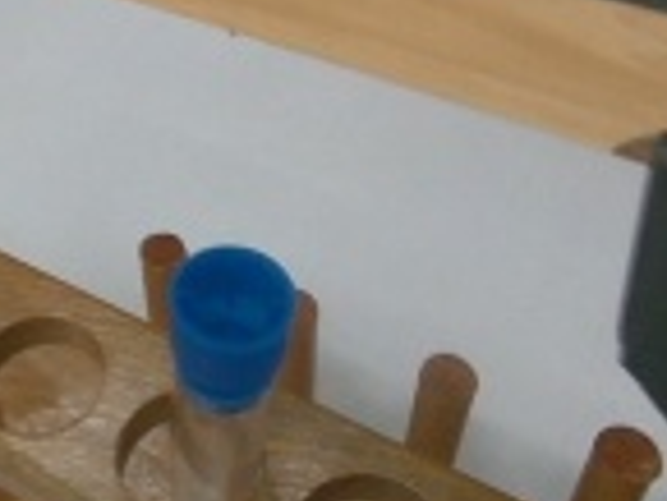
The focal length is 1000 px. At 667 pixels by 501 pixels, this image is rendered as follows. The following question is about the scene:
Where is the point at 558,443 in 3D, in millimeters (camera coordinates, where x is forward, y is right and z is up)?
(257, 52, -45)

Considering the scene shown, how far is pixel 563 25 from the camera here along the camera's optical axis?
1.257ft

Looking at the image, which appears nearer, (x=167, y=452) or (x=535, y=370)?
(x=167, y=452)

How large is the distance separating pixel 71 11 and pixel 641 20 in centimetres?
21.0

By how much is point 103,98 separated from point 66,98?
0.042 feet

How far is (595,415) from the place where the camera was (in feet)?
0.861

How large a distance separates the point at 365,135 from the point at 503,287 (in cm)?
6.7

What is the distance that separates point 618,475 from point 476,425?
87 mm

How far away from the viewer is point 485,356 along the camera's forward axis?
0.889 feet

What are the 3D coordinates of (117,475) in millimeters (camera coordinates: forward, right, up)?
(154, -33, -34)

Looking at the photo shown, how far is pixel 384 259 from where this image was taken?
0.289 meters

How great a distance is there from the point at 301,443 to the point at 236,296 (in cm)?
3.9

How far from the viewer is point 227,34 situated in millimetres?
345

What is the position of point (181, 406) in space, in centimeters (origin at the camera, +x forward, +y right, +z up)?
(14.4, -2.2, -2.2)

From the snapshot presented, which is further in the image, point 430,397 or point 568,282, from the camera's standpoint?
point 568,282

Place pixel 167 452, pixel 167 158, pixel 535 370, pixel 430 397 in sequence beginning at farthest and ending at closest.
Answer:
1. pixel 167 158
2. pixel 535 370
3. pixel 430 397
4. pixel 167 452

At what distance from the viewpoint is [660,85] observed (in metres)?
0.364

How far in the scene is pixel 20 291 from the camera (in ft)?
0.567

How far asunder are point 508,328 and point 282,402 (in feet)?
0.415

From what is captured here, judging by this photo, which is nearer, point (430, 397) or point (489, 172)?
point (430, 397)

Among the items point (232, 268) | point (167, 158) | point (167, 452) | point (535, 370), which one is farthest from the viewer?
point (167, 158)

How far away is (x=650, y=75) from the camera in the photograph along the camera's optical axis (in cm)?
36.8

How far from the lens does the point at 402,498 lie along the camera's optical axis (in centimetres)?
15.6
